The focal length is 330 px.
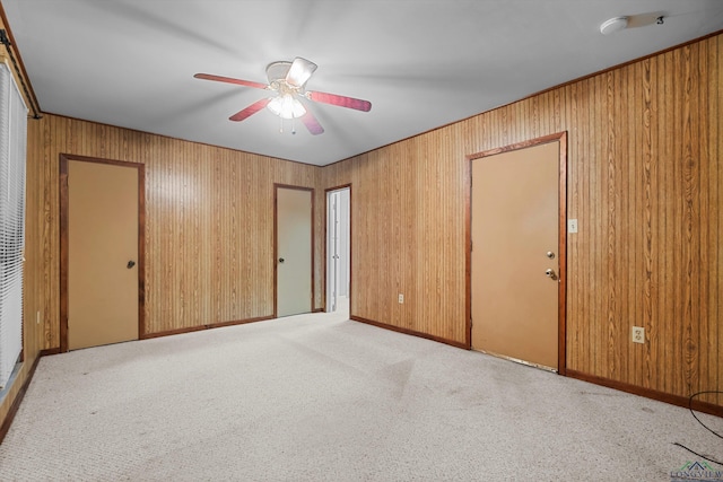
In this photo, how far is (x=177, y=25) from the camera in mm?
2021

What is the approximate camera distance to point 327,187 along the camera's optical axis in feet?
18.4

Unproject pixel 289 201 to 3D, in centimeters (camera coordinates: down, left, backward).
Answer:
(-64, 116, -529)

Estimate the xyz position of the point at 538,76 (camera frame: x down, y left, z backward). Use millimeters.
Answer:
(-1352, -1450, -2676)

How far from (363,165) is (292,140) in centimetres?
116

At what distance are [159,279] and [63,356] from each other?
1.14 meters

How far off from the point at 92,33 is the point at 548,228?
12.3 feet

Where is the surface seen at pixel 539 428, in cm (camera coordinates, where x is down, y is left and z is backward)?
(116, -110, -201)

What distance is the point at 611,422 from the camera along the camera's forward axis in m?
2.08

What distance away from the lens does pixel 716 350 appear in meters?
2.16

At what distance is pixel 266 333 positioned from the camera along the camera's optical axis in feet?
13.9

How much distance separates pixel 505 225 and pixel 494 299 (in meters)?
0.77

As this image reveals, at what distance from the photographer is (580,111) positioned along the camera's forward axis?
2.76 m

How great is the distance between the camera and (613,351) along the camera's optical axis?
2576 millimetres

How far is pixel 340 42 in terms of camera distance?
2197 mm

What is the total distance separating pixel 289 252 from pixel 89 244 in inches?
97.9

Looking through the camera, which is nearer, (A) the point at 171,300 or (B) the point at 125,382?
(B) the point at 125,382

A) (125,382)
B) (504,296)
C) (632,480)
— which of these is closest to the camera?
(632,480)

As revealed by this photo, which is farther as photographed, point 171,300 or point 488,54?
point 171,300

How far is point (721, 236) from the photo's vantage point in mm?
2145

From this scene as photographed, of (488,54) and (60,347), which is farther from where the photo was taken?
(60,347)

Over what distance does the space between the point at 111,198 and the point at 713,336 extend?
5586 millimetres

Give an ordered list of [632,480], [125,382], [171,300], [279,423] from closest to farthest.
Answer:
1. [632,480]
2. [279,423]
3. [125,382]
4. [171,300]
